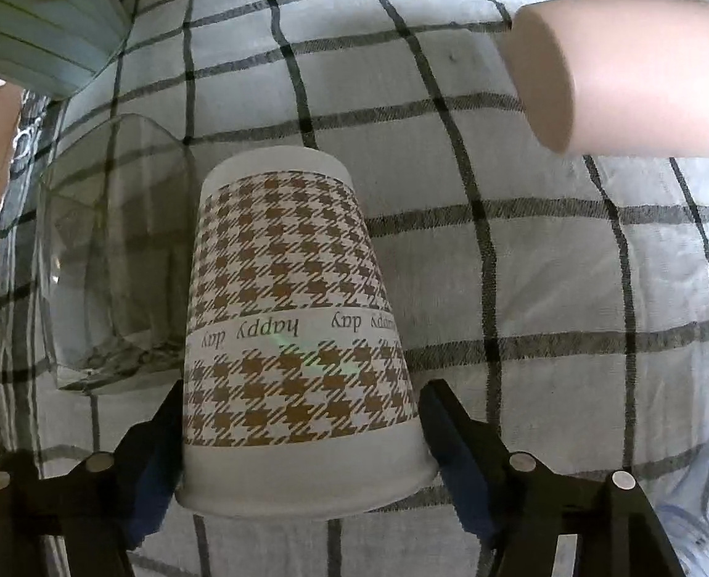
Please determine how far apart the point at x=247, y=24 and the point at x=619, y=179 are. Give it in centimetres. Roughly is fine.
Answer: 21 cm
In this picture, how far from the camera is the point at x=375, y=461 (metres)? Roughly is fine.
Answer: 0.07 m
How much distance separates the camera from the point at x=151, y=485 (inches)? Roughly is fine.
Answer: 3 in
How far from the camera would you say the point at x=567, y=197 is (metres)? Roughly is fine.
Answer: 0.13 m
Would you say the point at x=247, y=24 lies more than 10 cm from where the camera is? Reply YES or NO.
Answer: YES
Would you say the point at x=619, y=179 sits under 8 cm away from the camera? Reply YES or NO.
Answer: NO
